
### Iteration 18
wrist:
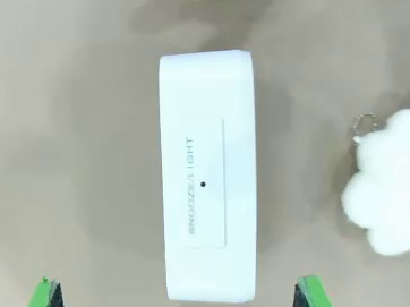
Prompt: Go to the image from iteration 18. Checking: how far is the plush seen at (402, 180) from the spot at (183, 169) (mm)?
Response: about 136 mm

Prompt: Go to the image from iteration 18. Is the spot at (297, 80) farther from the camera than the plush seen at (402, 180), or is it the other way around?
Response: the spot at (297, 80)


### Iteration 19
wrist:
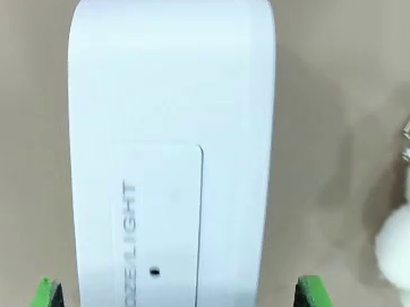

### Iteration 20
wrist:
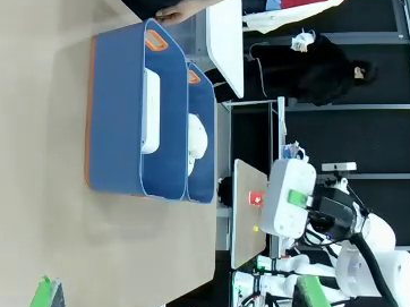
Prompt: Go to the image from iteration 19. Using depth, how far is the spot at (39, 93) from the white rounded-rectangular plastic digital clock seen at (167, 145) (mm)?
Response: about 88 mm

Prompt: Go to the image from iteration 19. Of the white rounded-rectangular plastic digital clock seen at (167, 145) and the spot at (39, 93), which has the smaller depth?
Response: the white rounded-rectangular plastic digital clock seen at (167, 145)

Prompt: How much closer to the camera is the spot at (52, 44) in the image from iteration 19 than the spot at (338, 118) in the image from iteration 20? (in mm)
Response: 4454 mm

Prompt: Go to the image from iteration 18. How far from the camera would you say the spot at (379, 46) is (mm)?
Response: about 267 mm

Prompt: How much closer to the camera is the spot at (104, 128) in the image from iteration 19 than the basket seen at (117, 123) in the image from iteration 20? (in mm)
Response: 486 mm

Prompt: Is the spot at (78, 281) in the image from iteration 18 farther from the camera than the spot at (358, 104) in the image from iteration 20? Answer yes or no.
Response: no

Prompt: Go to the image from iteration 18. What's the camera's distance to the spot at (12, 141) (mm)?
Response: about 269 mm

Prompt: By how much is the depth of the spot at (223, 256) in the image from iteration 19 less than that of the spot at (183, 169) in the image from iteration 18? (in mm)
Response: 104 mm

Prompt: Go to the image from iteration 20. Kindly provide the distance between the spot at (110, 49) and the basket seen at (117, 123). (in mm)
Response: about 124 mm

